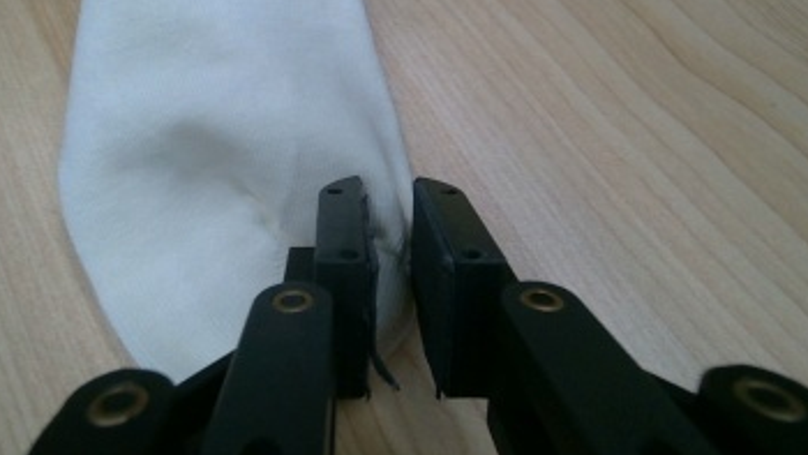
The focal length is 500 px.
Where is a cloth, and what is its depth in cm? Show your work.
Pixel: (232, 109)
Edges: (65, 143), (402, 143)
Span in pixels = 402 − 65 = 337 px
Real span ≈ 6.5 cm
Distance from the camera = focal length × real span ÷ span in pixels = 500 × 6.5 ÷ 337 = 9.6 cm
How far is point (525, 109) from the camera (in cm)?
13.0
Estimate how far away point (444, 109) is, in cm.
12.8
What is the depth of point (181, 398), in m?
0.057
